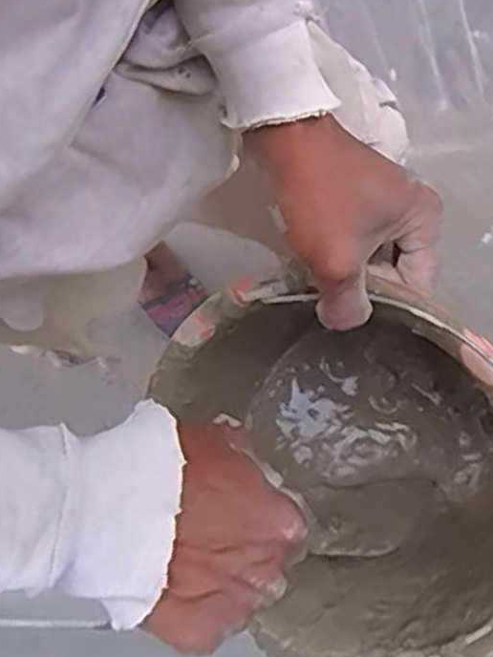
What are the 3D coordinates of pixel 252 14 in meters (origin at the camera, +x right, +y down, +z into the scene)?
(0.003, -0.157, 0.364)

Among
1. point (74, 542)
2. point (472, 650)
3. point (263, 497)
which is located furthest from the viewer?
point (472, 650)

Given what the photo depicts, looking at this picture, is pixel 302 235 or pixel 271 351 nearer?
pixel 302 235

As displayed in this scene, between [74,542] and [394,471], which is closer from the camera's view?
[74,542]

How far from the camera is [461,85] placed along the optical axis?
145.8 cm

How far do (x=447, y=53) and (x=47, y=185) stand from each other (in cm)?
124.3

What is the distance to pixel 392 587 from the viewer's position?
53.5 cm

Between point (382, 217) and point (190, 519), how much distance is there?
18.1cm

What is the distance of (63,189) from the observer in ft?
1.434

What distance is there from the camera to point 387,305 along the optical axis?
41.7 cm

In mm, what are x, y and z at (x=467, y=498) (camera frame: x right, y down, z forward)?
(159, 119, 567)

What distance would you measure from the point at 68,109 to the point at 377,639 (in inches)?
14.31

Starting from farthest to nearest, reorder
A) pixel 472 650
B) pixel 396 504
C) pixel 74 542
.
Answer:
pixel 396 504
pixel 472 650
pixel 74 542

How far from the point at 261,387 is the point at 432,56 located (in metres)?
1.107

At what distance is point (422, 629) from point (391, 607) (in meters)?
0.040

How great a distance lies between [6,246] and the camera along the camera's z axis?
432 millimetres

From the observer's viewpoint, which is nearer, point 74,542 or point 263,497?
point 74,542

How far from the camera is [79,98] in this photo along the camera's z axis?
13.41 inches

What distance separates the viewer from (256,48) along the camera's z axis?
0.366m

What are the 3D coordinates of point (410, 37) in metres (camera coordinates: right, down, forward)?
(0.330, -0.583, 1.457)

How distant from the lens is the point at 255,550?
0.404 metres

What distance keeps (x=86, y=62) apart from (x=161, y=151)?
0.389 feet

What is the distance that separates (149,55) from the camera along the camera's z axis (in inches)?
15.90
